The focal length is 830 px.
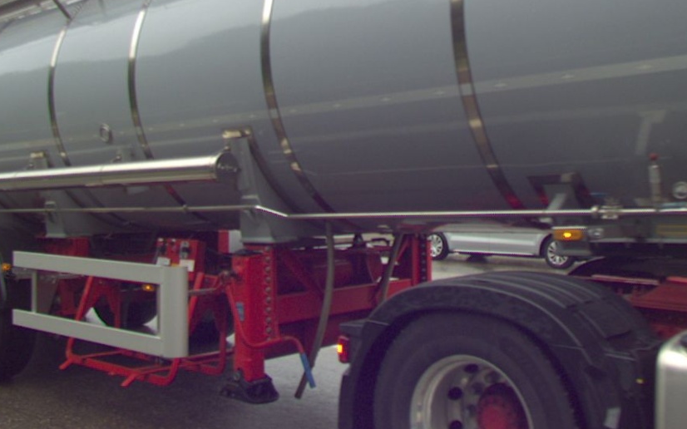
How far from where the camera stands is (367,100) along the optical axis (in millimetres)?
4032

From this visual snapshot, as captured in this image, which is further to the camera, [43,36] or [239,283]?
[239,283]

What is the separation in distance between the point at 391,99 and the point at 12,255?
339cm

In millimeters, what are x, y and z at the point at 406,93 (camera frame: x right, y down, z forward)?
(293, -556, 3878)

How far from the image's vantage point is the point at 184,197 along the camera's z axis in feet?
17.4

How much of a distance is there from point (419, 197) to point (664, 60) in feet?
4.64

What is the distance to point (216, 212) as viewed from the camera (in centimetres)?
523

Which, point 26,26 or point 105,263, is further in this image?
point 105,263

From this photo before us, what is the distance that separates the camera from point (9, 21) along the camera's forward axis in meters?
7.09

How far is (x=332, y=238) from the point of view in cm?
561

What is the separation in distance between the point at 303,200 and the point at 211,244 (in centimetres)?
305

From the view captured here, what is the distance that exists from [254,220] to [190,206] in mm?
586

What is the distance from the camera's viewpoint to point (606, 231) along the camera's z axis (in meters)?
3.60

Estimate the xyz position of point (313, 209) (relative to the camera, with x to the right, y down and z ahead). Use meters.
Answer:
(-0.17, -0.03, 4.60)

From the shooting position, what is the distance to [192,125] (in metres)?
4.94

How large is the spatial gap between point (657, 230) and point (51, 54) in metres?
4.44

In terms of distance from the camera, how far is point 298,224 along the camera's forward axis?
5036 millimetres

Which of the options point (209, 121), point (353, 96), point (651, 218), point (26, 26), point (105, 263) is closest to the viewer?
point (651, 218)

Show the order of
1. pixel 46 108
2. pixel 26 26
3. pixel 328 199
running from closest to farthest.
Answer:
pixel 328 199
pixel 46 108
pixel 26 26

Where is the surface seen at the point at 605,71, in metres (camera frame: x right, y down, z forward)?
(1.04, -0.55, 3.26)

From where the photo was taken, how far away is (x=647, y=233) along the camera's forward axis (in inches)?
136

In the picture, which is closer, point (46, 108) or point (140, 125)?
point (140, 125)

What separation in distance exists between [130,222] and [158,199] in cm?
84
